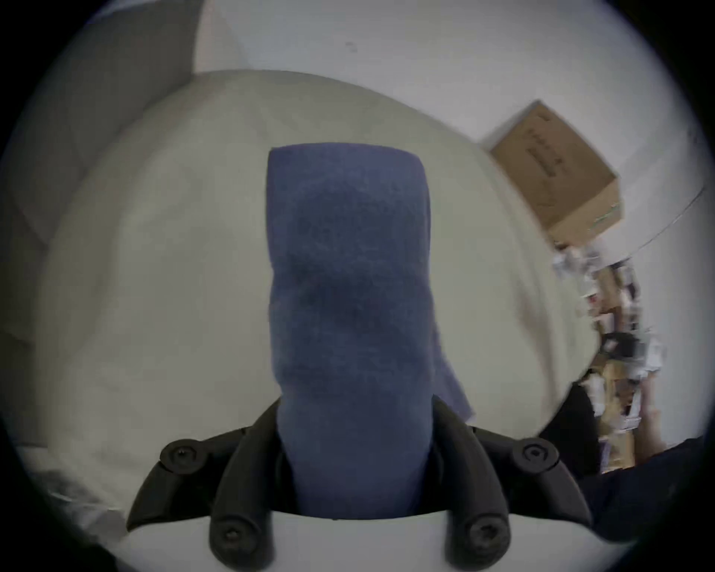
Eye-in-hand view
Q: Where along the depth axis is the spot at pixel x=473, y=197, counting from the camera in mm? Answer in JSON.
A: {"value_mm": 449}
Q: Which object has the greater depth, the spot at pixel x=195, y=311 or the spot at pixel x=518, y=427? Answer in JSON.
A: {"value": "spot at pixel x=518, y=427"}
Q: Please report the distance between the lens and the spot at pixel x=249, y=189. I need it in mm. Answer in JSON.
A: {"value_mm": 232}
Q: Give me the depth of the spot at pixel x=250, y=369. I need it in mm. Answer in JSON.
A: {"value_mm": 164}
